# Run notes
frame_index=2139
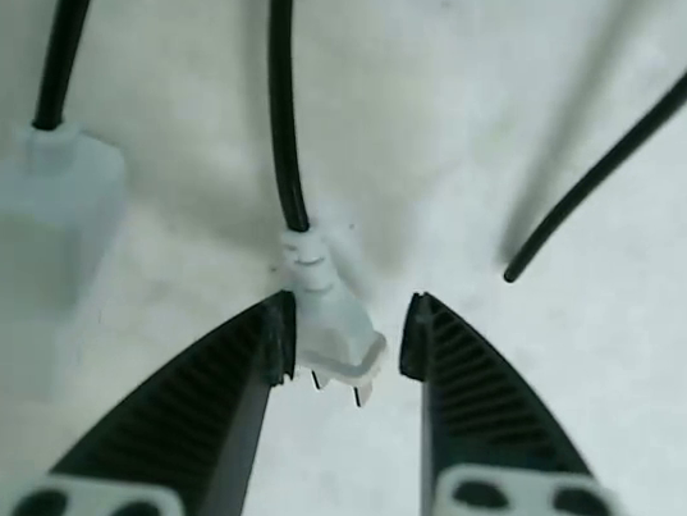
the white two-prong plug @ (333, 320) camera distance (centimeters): 13
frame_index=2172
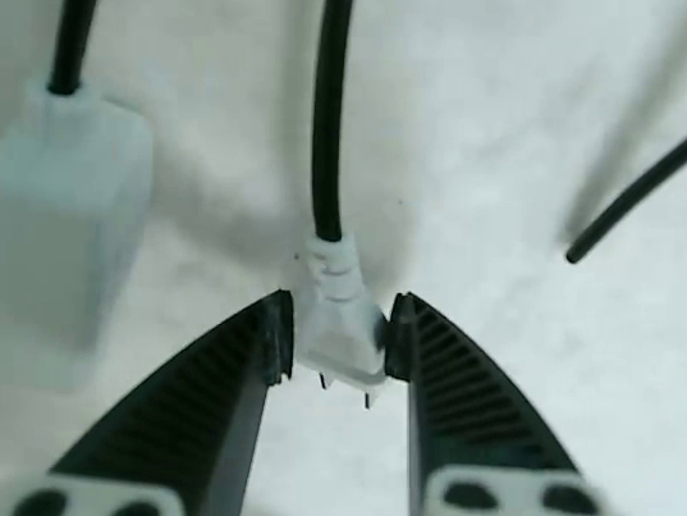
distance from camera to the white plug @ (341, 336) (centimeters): 12
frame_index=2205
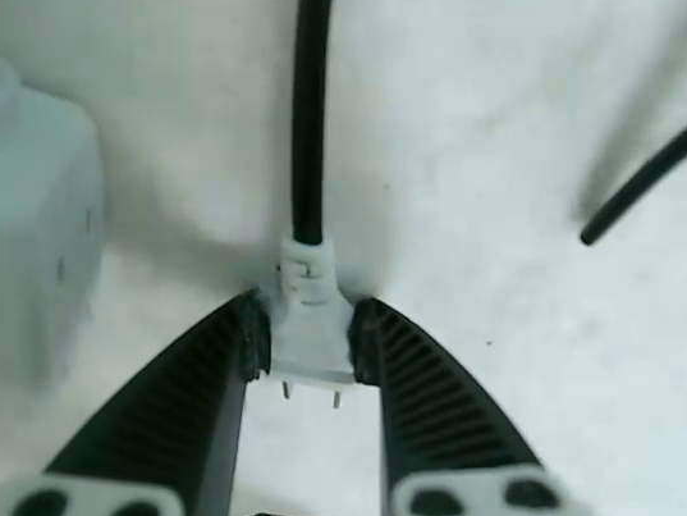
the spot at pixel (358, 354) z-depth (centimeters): 12
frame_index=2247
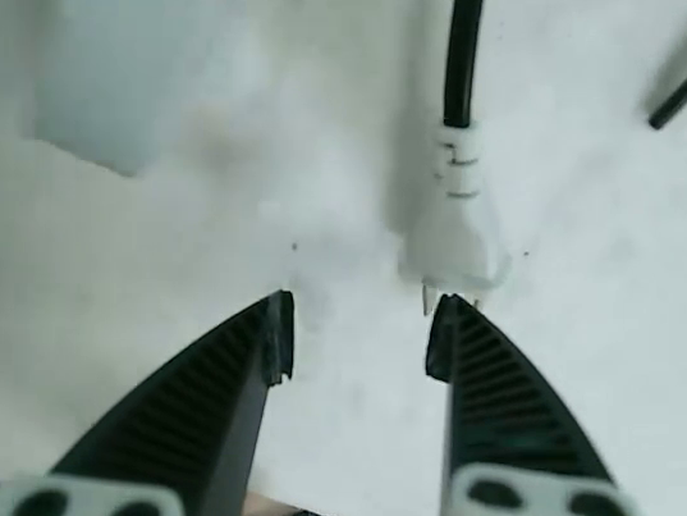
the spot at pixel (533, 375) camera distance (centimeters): 10
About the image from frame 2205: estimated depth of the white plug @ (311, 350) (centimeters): 13
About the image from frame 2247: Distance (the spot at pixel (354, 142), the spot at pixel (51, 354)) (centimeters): 12
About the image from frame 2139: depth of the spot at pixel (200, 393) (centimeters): 10
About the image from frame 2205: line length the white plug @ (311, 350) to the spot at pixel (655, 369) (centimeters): 8
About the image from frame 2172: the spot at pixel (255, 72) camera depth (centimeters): 10
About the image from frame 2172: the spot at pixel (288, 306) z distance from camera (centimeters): 12
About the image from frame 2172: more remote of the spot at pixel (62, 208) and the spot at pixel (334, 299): spot at pixel (334, 299)
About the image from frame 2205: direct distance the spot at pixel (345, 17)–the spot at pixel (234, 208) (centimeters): 4
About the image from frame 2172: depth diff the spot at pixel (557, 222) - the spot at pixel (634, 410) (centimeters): -5
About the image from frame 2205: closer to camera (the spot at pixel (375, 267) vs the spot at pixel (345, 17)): spot at pixel (345, 17)
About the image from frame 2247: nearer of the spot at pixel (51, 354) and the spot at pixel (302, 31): spot at pixel (302, 31)
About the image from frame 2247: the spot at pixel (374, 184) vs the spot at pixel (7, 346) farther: spot at pixel (7, 346)
